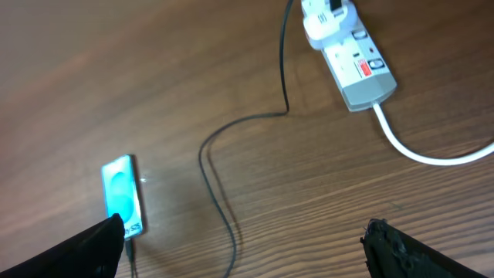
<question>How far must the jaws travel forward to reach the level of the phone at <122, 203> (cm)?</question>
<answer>In the gripper's forward direction, the gap from the tips to the phone at <122, 203> measures 27.4 centimeters.</answer>
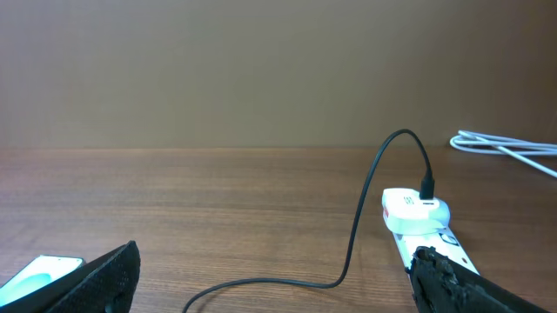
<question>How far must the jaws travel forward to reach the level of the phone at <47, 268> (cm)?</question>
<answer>In the gripper's forward direction, the gap from the tips to the phone at <47, 268> measures 17.5 centimeters.</answer>
